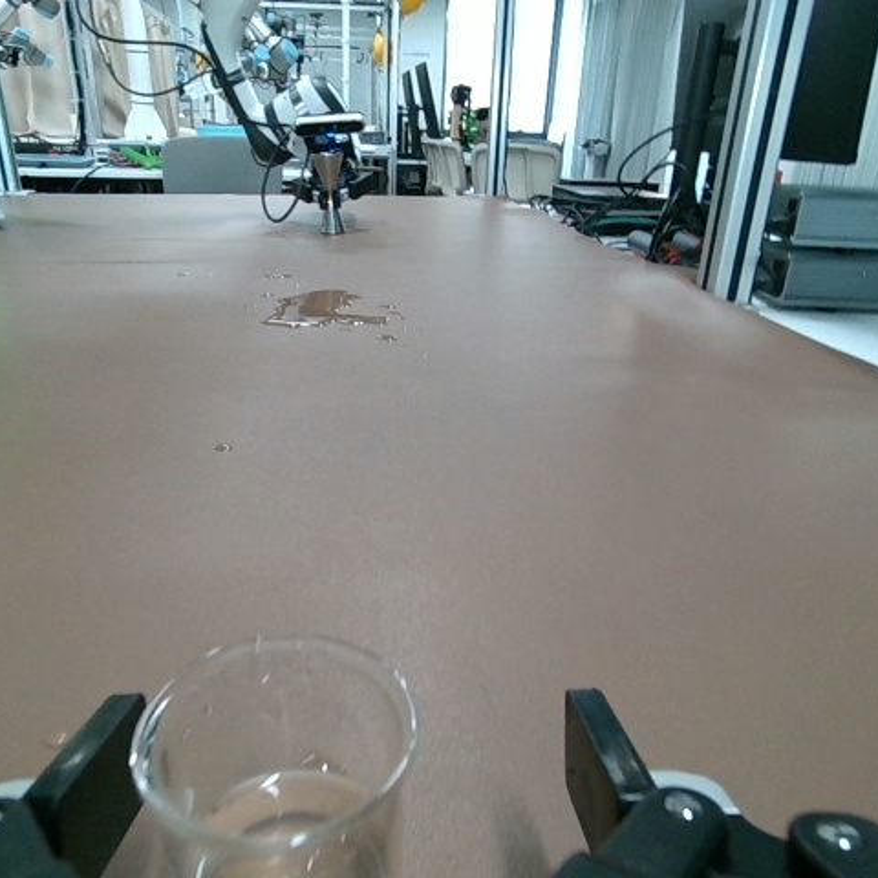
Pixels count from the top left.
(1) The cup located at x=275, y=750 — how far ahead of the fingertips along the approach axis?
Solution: 0.5 in.
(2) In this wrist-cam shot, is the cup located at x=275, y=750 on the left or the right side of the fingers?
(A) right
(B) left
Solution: B
